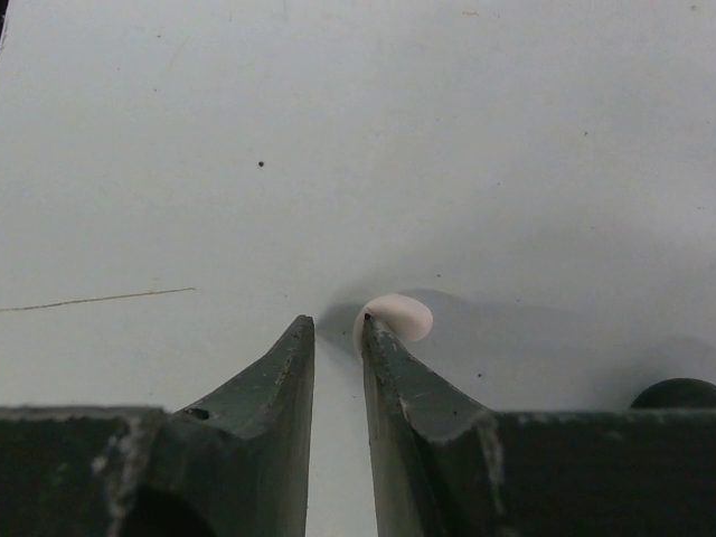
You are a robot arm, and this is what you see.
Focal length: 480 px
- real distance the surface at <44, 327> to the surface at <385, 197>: 5 inches.
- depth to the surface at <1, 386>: 6 inches.
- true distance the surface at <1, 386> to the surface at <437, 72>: 7 inches.
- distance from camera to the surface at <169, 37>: 6 inches.
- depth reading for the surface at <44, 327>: 6 inches.
